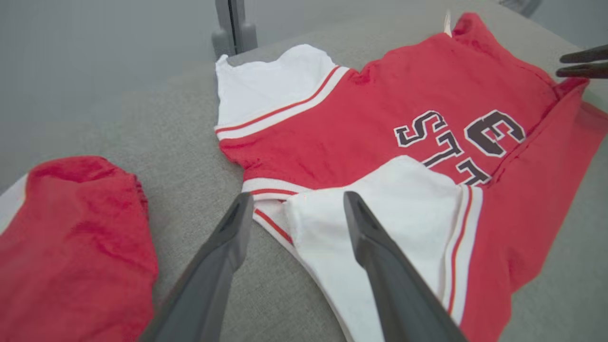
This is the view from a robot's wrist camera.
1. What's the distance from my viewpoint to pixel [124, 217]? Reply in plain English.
The distance between the lens and pixel [124, 217] is 5.2 inches.
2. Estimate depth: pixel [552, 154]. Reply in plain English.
The range from the camera to pixel [552, 154] is 8.5 inches.
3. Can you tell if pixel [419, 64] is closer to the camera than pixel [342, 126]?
No
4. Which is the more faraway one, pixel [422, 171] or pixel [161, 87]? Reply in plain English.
In terms of distance to the camera, between pixel [422, 171] and pixel [161, 87] the larger belongs to pixel [161, 87].
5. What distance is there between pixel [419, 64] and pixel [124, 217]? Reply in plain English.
Between pixel [419, 64] and pixel [124, 217], the distance is 12.8 inches.
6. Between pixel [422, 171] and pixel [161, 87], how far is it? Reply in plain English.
The direct distance between pixel [161, 87] and pixel [422, 171] works out to 10.6 inches.
